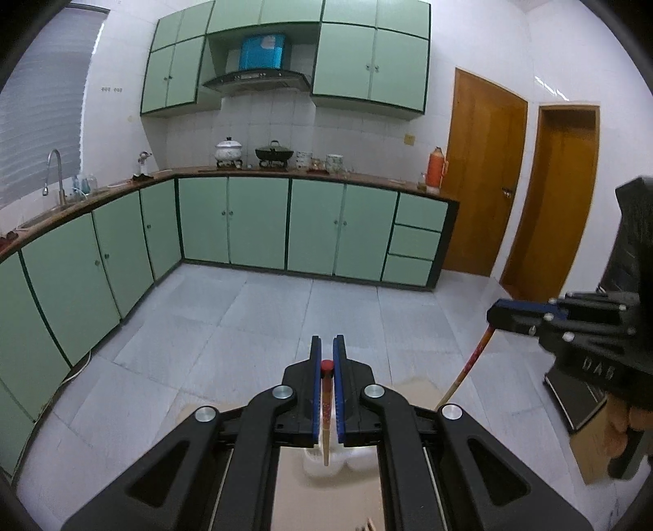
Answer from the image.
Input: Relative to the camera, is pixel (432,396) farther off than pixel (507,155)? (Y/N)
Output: N
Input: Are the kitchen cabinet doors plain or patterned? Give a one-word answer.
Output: Plain
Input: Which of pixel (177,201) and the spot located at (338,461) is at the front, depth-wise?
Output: spot located at (338,461)
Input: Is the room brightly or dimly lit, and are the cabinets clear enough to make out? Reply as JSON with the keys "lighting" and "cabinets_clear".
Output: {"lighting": "bright", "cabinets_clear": true}
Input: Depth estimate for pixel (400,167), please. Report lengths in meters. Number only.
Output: 1.96
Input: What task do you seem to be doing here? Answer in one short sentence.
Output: I seem to be handling thin sticks with two grippers in a kitchen.
